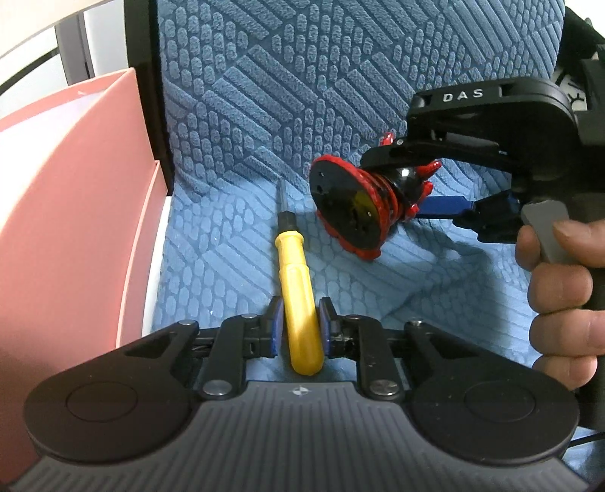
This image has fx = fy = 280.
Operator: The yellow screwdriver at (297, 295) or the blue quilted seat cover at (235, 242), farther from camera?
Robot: The blue quilted seat cover
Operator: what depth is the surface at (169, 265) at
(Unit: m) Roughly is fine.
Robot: 0.19 m
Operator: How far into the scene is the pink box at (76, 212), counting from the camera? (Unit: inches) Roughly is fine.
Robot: 4 in
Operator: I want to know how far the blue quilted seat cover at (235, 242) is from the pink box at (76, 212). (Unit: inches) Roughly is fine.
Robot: 5 in
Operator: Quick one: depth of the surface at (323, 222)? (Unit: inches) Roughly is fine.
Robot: 9 in
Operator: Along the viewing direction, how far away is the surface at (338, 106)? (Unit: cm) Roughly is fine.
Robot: 20 cm
